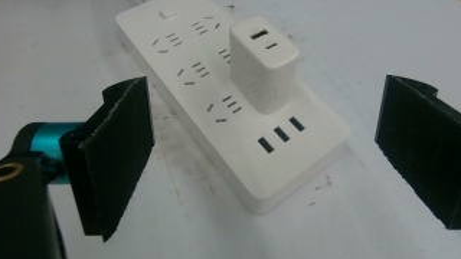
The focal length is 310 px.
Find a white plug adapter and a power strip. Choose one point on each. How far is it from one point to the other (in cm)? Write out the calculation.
White plug adapter: at (264, 52), depth ≈ 19.2 cm
Power strip: at (268, 150), depth ≈ 20.6 cm
Offset across the image ≈ 6.2 cm
Depth offset = 20.6 - 19.2 = 1.4 cm
Straight-line distance = √(offset across the image² + depth offset²) = √(6.2² + 1.4²) = 6.4 cm
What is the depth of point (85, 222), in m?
0.078
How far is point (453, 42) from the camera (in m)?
0.311
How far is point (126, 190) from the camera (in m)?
0.090
